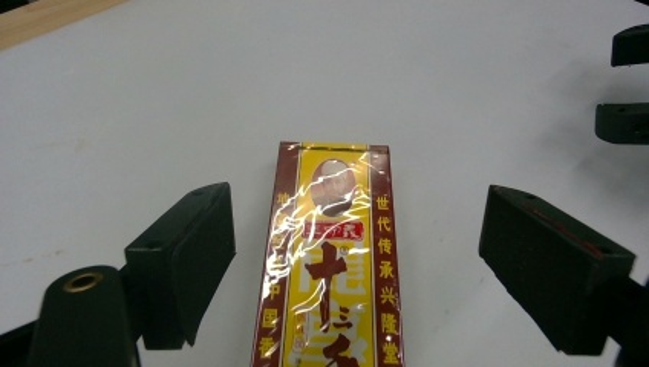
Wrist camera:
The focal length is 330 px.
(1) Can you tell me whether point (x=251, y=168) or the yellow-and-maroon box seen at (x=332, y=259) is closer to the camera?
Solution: the yellow-and-maroon box seen at (x=332, y=259)
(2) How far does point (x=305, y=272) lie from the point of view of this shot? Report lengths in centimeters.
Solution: 14.0 cm
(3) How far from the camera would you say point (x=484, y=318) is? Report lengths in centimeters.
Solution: 15.5 cm
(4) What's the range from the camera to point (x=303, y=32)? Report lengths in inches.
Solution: 10.2 in
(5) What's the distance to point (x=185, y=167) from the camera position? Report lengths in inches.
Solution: 7.6 in
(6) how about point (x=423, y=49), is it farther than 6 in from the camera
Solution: yes
